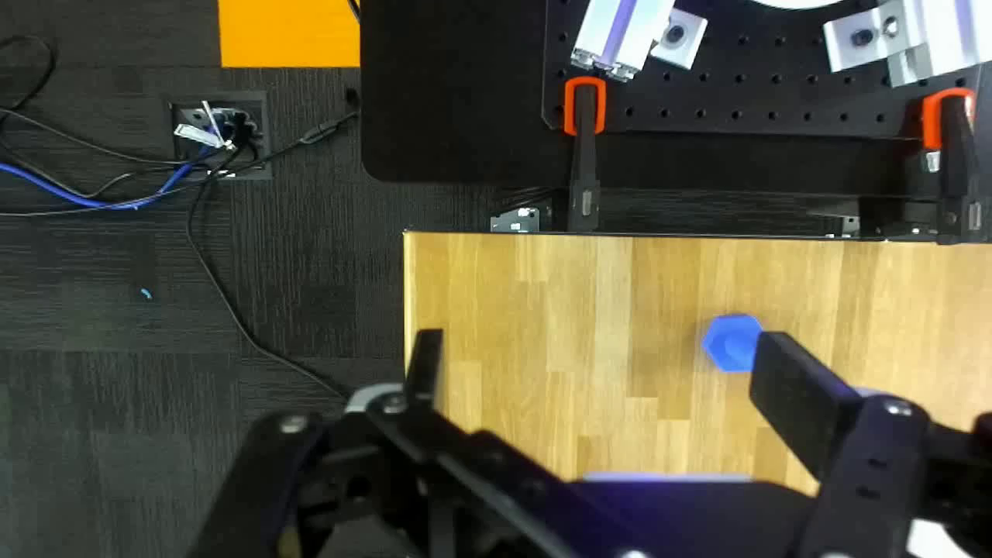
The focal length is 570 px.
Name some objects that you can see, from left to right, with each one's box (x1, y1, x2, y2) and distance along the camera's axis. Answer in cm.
1. floor power outlet box: [165, 91, 272, 180]; 122.4 cm
2. orange sheet: [218, 0, 360, 67]; 121.2 cm
3. black cable: [298, 112, 358, 145]; 120.0 cm
4. black perforated metal plate: [542, 0, 980, 139]; 41.2 cm
5. orange black clamp: [563, 77, 607, 232]; 40.8 cm
6. orange black clamp: [921, 88, 992, 244]; 39.7 cm

